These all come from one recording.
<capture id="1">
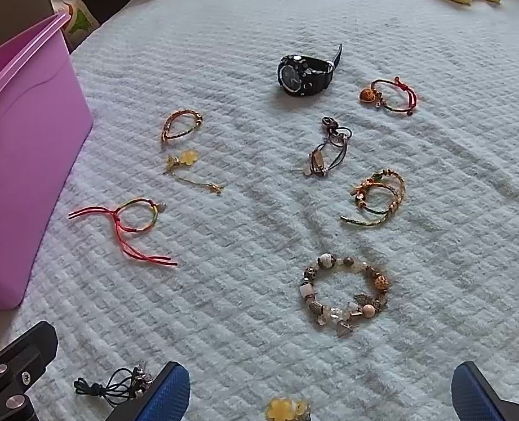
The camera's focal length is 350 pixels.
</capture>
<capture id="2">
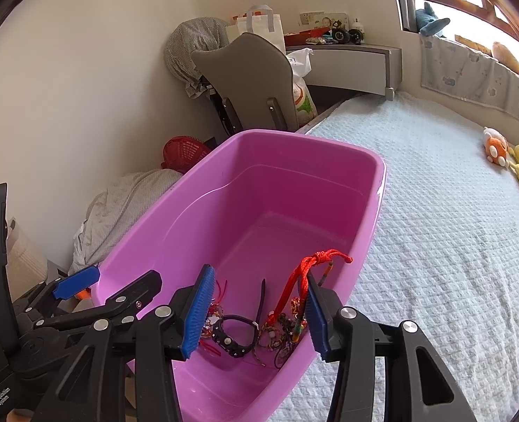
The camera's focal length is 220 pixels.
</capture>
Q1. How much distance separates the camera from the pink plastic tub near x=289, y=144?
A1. 12.8 in

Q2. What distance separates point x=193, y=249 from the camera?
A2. 13.2 in

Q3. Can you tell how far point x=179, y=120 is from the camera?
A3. 43.5 in

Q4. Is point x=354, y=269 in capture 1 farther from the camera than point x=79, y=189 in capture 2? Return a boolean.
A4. false

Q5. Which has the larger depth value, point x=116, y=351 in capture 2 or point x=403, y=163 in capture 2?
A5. point x=403, y=163 in capture 2

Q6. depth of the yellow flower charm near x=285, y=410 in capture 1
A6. 8.4 in

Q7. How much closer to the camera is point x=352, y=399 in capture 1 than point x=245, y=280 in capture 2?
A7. 6.2 in

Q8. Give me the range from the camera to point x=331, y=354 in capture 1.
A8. 9.3 in

